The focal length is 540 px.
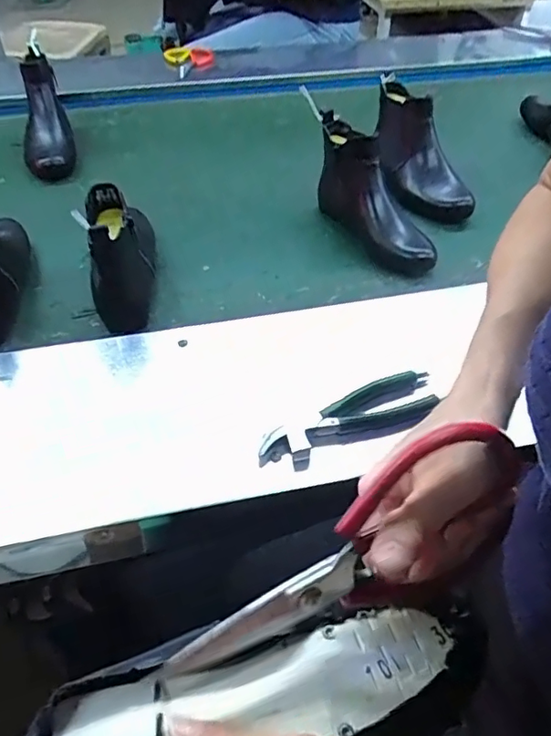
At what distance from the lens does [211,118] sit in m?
1.100

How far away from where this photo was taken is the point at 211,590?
1.553 ft

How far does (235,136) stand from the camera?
1087 millimetres

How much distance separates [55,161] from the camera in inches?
35.72

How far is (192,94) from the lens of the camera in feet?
3.731

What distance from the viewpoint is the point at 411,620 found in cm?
29.2

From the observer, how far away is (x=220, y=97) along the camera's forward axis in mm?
1151

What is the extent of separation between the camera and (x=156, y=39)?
1.416 m

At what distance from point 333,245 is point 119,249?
1.004ft

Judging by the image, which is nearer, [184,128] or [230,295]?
[230,295]

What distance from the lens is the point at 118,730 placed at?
0.822 ft

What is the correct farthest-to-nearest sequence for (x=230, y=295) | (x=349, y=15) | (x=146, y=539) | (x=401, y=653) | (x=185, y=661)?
(x=349, y=15) > (x=230, y=295) > (x=146, y=539) > (x=401, y=653) > (x=185, y=661)

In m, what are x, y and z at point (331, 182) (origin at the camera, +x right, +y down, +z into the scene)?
(0.080, -0.264, 0.772)

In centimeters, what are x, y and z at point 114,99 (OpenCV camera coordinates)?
(-32.9, -54.8, 111.0)

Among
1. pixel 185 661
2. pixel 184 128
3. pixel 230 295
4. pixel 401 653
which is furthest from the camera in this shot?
pixel 184 128

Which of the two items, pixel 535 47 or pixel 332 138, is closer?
pixel 332 138

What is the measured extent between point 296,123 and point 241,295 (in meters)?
0.581

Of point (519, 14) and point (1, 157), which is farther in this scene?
point (519, 14)

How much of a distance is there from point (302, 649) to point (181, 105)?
1094mm

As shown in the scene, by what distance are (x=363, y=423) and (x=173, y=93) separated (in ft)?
3.023

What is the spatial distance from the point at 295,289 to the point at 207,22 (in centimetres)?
103.4

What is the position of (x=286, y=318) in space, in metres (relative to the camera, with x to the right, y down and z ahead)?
(0.013, -0.058, 0.638)

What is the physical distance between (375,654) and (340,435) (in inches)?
9.72
